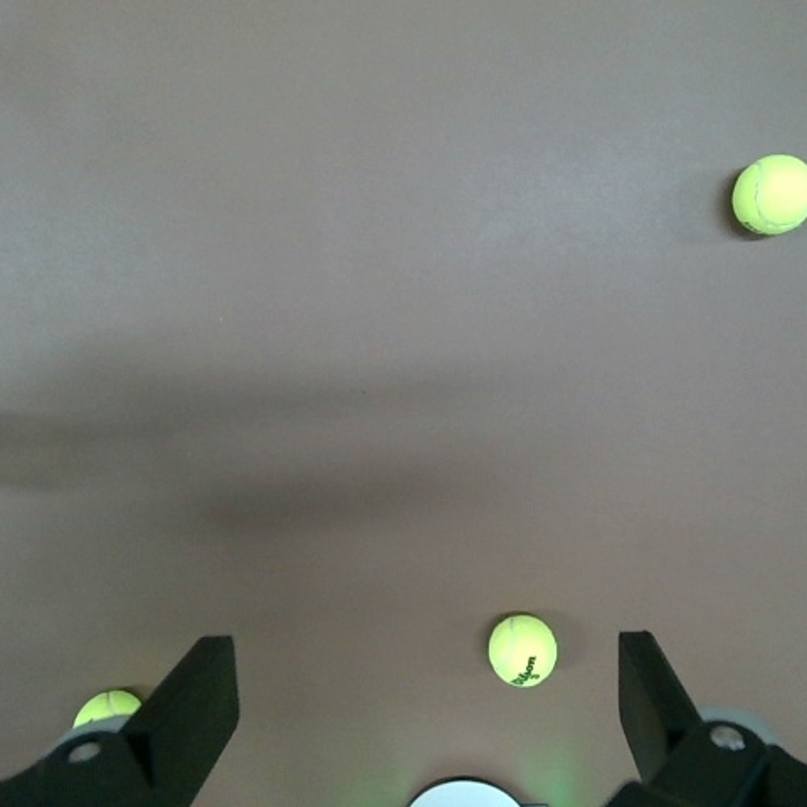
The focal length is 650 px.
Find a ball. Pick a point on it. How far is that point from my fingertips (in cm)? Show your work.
Where the fingertips would meet: at (428, 643), depth ≈ 16.4 cm
Ball: at (522, 649), depth ≈ 63.9 cm
Forward = object depth − fingertip depth = 63.9 − 16.4 = 47.5 cm
Right of the fingertips ≈ 6.0 cm
Down from the fingertips ≈ 18.0 cm
Straight-line distance = √(forward² + right² + down²) = √(47.5² + 6.0² + 18.0²) = 51.1 cm
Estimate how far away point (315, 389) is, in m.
0.639
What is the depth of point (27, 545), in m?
0.682
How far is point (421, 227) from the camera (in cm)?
60.6
